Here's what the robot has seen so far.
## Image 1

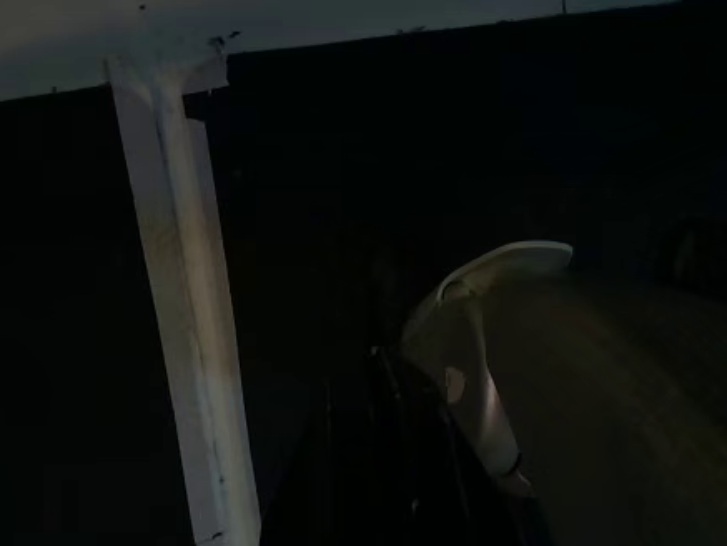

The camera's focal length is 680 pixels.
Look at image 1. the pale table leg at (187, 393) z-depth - 57.5 centimetres
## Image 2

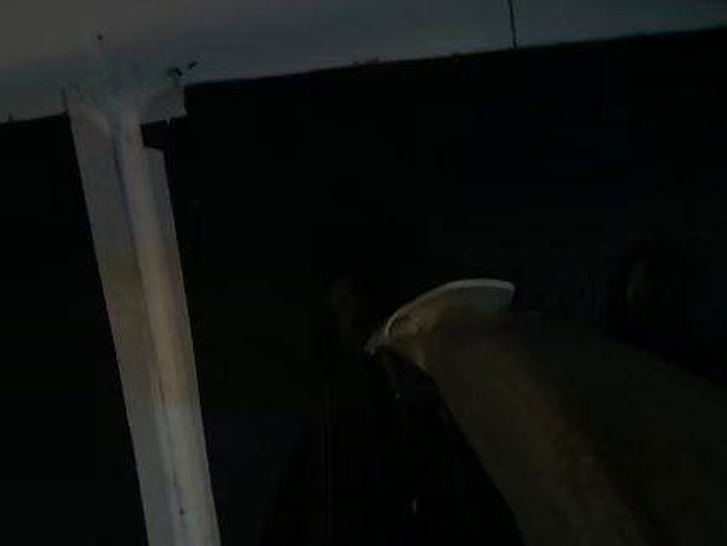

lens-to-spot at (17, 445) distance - 54.6 centimetres
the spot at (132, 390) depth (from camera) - 55.9 centimetres
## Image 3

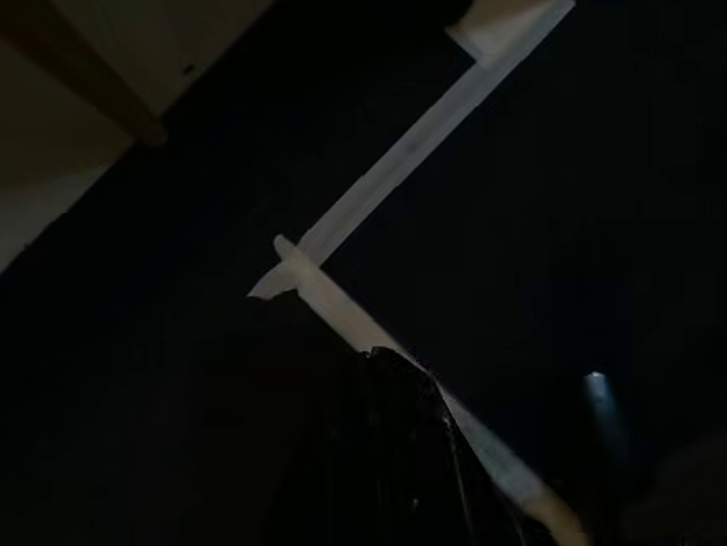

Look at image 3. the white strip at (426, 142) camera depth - 63.6 centimetres
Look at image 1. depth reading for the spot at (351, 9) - 56.9 centimetres
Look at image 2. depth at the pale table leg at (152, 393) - 56.1 centimetres
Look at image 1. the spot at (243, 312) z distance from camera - 57.5 centimetres
